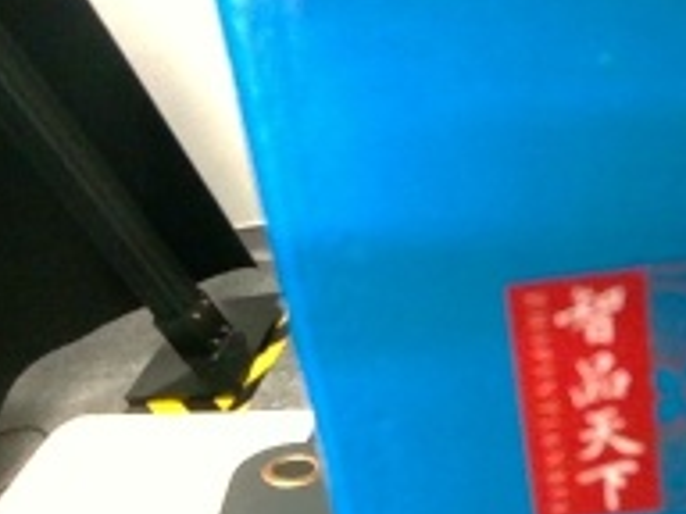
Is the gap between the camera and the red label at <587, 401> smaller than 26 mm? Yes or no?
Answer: no
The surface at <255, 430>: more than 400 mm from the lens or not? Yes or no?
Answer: yes
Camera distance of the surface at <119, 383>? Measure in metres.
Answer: ~1.707 m
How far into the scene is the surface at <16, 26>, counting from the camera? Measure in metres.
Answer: ~1.411 m
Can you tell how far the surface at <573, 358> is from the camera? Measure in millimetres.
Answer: ~50 mm
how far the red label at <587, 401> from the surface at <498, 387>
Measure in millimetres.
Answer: ~6 mm
